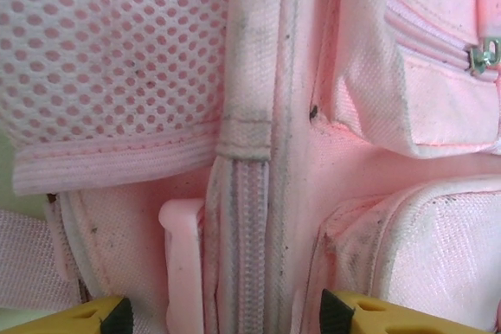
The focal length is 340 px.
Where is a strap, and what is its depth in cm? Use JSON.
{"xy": [0, 249], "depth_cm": 9.3}
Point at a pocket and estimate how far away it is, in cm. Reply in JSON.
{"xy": [417, 247], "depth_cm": 10.3}
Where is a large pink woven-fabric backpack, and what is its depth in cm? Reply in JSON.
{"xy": [244, 145], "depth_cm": 7.6}
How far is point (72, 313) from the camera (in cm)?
7.9
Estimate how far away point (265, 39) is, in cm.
7.2
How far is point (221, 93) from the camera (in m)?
0.08
